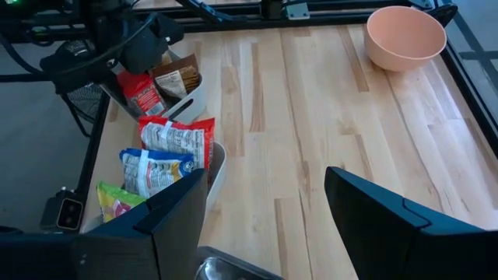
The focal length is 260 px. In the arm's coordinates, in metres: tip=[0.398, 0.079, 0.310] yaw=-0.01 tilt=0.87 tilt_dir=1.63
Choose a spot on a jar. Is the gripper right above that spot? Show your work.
Jar: at (144, 95)
Where the gripper would land: (271, 251)
Offset right in the picture ≈ -0.184 m
Offset up in the picture ≈ 0.208 m
Picture right, in the arm's axes = (cos(yaw), sin(yaw)) = (cos(-0.01), sin(-0.01)) = (1.000, -0.010)
Picture up, in the arm's axes = (-sin(yaw), cos(yaw)) = (0.010, 1.000)
Move = offset right · picture right + offset up · picture up = -0.184 · (1.000, -0.010) + 0.208 · (0.010, 1.000) = (-0.182, 0.210) m
Target = tip + move = (0.398, 0.079) + (-0.182, 0.210) = (0.216, 0.289) m
Distance to move = √((-0.182)² + 0.210²) = 0.278 m
Lined up (within 0.02 m)? 0.278 ≥ 0.02, so no
